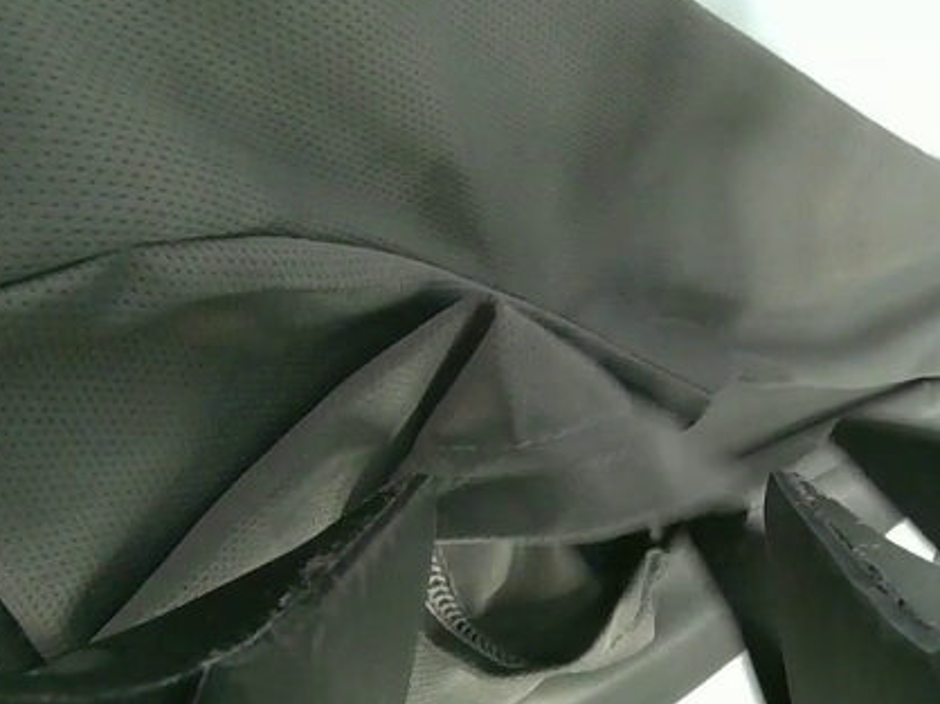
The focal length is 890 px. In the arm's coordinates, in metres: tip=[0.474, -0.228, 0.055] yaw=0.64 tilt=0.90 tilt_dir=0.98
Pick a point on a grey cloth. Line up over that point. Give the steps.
Grey cloth: at (315, 174)
Spot straight below the gripper: (481, 415)
Offset right in the picture ≈ -0.019 m
Offset up in the picture ≈ 0.052 m
Picture right, in the arm's axes = (cos(yaw), sin(yaw)) = (cos(0.64), sin(0.64)) = (0.802, 0.597)
Picture up, in the arm's axes = (-sin(yaw), cos(yaw)) = (-0.597, 0.802)
Move = offset right × picture right + offset up × picture up = -0.019 × (0.802, 0.597) + 0.052 × (-0.597, 0.802) = (-0.046, 0.030) m
New position = tip + move = (0.474, -0.228) + (-0.046, 0.030) = (0.428, -0.198) m
Length of the move = √((-0.046)² + 0.030²) = 0.055 m
Lined up already (within 0.02 m)? 0.055 ≥ 0.02, so no
